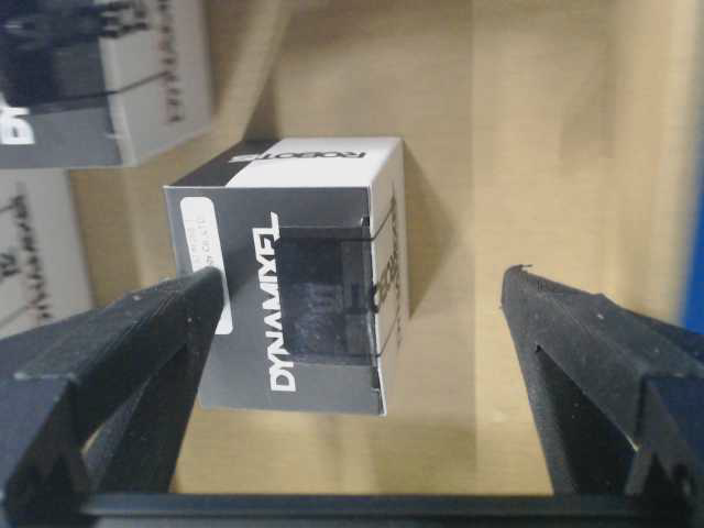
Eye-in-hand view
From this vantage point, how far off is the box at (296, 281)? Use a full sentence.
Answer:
The camera's distance to the box at (296, 281) comes out to 15.6 centimeters.
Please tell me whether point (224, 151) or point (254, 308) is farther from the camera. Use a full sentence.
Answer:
Depth comparison of point (224, 151) and point (254, 308): the farther is point (224, 151).
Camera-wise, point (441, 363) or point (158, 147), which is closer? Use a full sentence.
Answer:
Out of point (441, 363) and point (158, 147), closest to the camera is point (158, 147).
